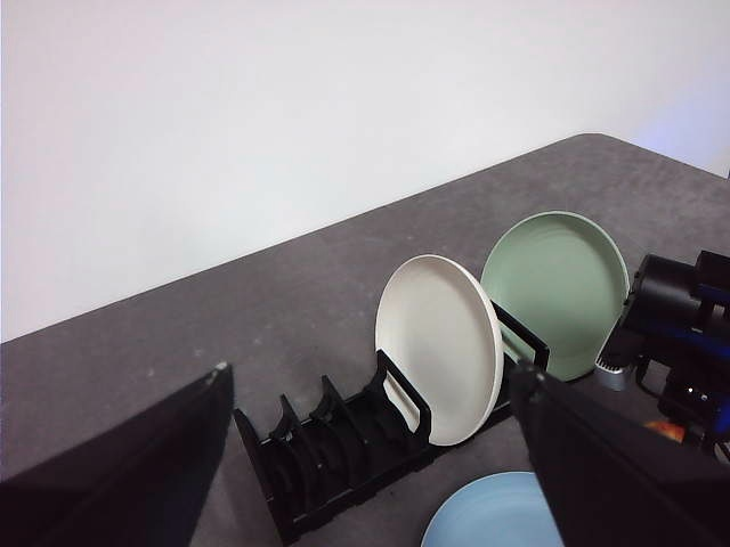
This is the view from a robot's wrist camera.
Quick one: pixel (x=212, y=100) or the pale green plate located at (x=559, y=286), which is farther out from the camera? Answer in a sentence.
Of the pale green plate located at (x=559, y=286) and pixel (x=212, y=100), the camera is farther from pixel (x=212, y=100).
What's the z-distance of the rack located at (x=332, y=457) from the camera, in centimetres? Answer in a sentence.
Judging by eye, the rack located at (x=332, y=457) is 54.8 cm from the camera.
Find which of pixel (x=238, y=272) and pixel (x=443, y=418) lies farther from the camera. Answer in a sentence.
Of pixel (x=238, y=272) and pixel (x=443, y=418), the one sitting further away is pixel (x=238, y=272).
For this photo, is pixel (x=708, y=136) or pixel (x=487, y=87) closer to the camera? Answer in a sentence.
Between pixel (x=487, y=87) and pixel (x=708, y=136), the nearer to the camera turns out to be pixel (x=487, y=87).
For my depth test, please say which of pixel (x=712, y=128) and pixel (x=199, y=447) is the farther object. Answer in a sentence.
From the camera's viewpoint, the farther of pixel (x=712, y=128) and pixel (x=199, y=447) is pixel (x=712, y=128).
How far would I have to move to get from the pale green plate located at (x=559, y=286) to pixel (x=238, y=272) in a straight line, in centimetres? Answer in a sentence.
A straight line from the pale green plate located at (x=559, y=286) to pixel (x=238, y=272) would be 51.3 cm long.
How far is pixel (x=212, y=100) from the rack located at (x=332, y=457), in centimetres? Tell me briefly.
Pixel (x=212, y=100) and the rack located at (x=332, y=457) are 52.2 cm apart.
